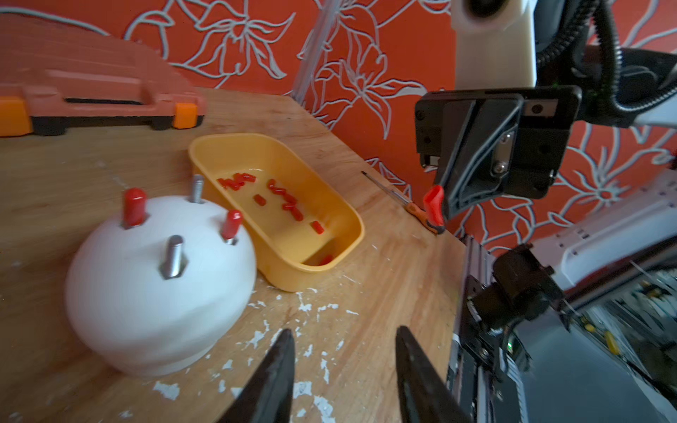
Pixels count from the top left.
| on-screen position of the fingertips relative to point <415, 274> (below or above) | Below |
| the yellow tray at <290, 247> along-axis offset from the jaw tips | 0.220 m |
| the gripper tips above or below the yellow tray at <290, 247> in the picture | Below |
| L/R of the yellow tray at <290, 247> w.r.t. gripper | Left |
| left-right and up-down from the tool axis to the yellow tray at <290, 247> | 0.076 m to the left, 0.120 m down |
